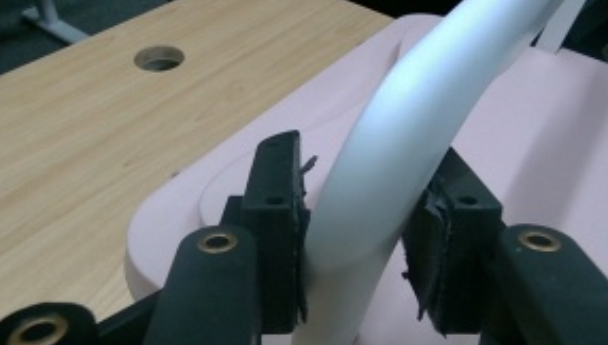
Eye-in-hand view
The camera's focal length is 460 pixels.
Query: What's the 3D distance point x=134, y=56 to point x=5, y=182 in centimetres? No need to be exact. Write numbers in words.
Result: Nineteen centimetres
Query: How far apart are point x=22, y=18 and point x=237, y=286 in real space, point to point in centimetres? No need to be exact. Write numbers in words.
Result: Two hundred seven centimetres
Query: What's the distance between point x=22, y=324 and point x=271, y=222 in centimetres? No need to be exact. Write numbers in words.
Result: Four centimetres
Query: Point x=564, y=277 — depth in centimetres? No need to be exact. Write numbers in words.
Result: Seven centimetres
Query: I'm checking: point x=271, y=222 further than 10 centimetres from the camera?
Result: Nope
